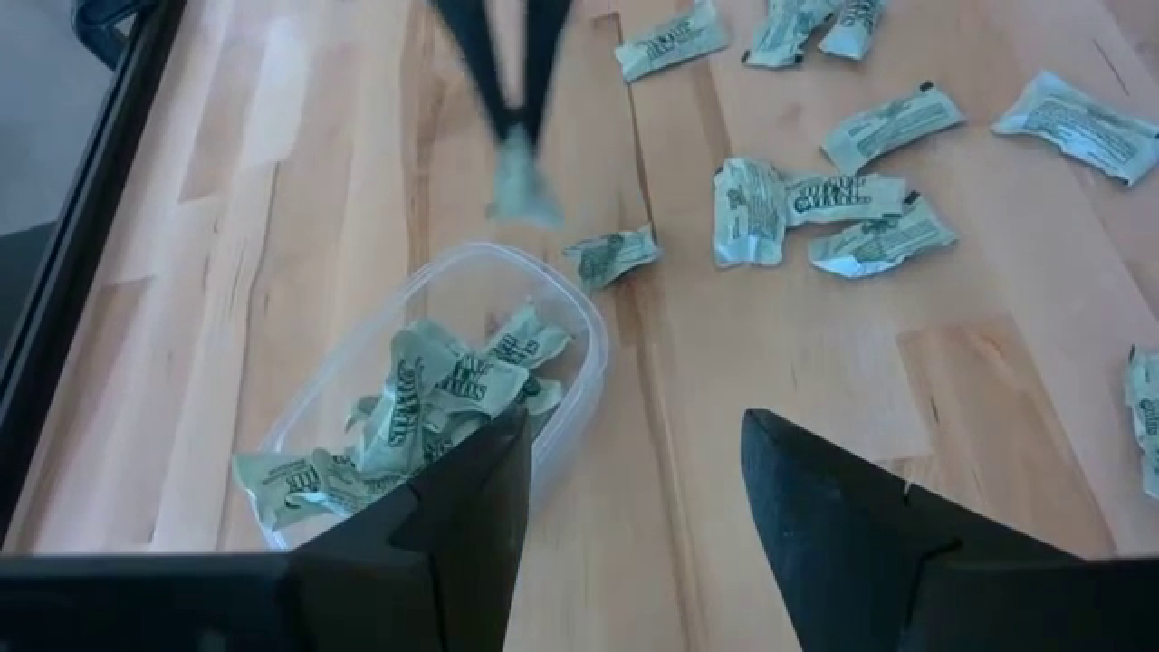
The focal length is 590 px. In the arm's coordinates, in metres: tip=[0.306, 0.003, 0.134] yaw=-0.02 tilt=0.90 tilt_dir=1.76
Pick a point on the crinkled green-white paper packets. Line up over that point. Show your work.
Crinkled green-white paper packets: pixel (788, 196)
Where the gripper would land: (699, 551)
Offset right in the picture ≈ 0.055 m
Offset up in the picture ≈ 0.146 m
Picture right, in the arm's axes = (cos(yaw), sin(yaw)) = (cos(-0.02), sin(-0.02)) = (1.000, -0.020)
Picture up, in the arm's axes = (-sin(yaw), cos(yaw)) = (0.020, 1.000)
Move = offset right · picture right + offset up · picture up = 0.055 · (1.000, -0.020) + 0.146 · (0.020, 1.000) = (0.058, 0.145) m
Goal = tip + move = (0.306, 0.003) + (0.058, 0.145) = (0.364, 0.148) m
Distance to move = √(0.058² + 0.145²) = 0.156 m
Lined up before moving (within 0.02 m)? 0.156 ≥ 0.02, so no
